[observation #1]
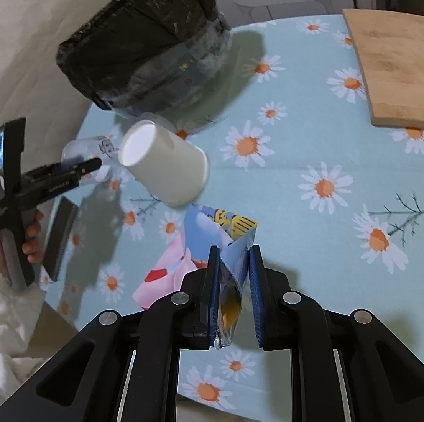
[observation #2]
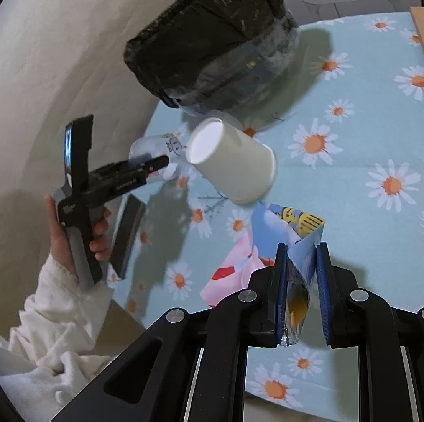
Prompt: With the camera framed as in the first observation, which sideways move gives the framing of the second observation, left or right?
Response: left

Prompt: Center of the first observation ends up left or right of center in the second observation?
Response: right

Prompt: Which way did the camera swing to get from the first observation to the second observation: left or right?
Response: left

